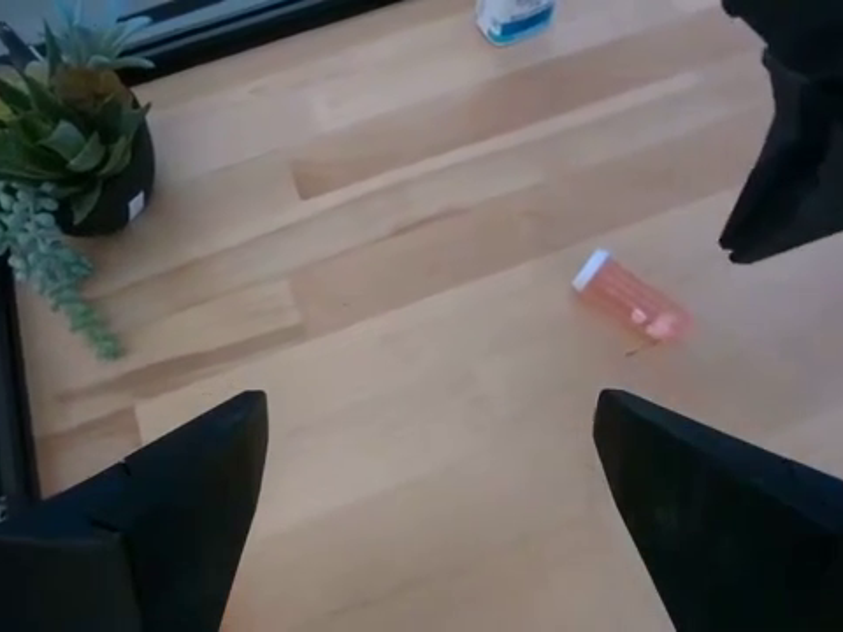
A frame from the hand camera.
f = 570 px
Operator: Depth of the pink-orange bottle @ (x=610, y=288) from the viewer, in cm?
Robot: 33.2 centimetres.
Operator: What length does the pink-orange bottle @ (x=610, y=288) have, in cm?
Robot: 6.8 centimetres.
